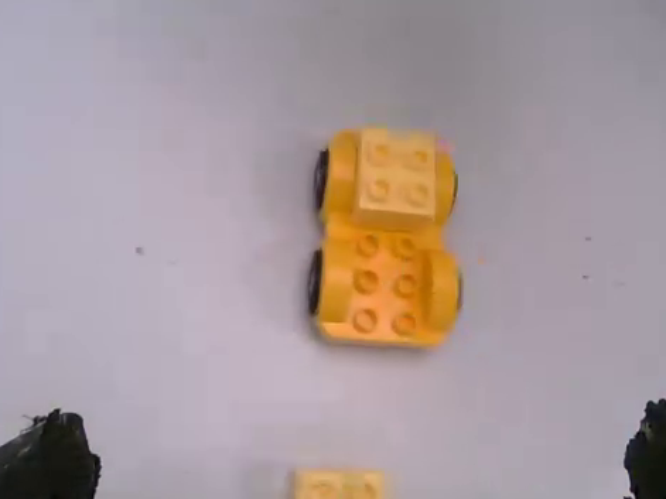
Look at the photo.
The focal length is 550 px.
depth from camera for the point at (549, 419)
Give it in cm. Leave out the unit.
23.5
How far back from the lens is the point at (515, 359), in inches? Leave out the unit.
9.6
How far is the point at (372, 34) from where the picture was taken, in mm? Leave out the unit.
298
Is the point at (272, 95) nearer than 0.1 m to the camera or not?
no
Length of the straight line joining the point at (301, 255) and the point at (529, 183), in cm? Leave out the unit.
12.4
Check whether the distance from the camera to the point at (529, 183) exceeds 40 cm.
no
